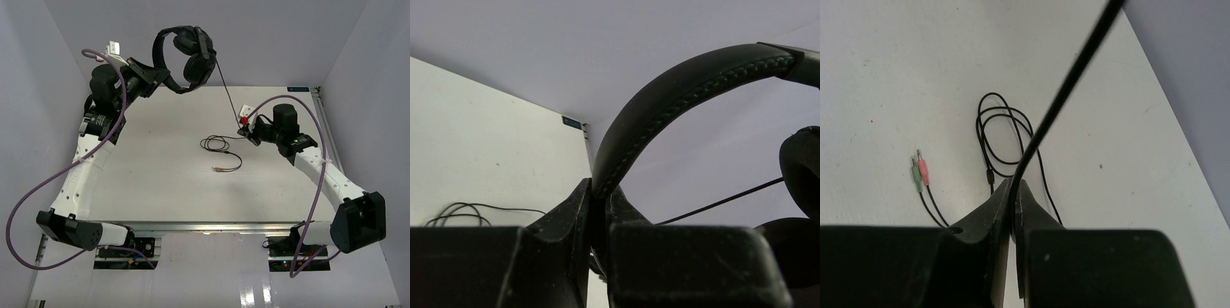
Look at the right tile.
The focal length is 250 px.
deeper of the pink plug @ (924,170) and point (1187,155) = point (1187,155)
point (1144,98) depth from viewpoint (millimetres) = 485
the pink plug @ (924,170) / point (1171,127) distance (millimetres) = 457
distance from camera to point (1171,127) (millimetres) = 490
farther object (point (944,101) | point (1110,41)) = point (1110,41)
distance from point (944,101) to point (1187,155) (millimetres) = 458
